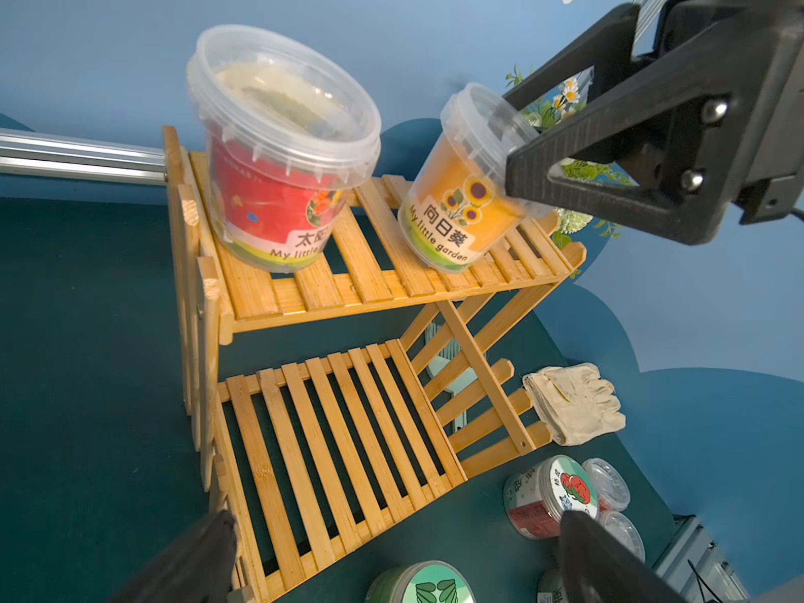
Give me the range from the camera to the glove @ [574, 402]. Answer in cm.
63 centimetres
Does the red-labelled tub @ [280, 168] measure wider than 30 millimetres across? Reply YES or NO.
YES
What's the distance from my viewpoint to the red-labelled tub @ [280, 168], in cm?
11 centimetres
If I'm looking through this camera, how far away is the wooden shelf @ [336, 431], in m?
0.40 metres
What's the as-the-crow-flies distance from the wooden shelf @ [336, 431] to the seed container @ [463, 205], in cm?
31 centimetres
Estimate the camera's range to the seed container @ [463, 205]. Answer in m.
0.16 metres
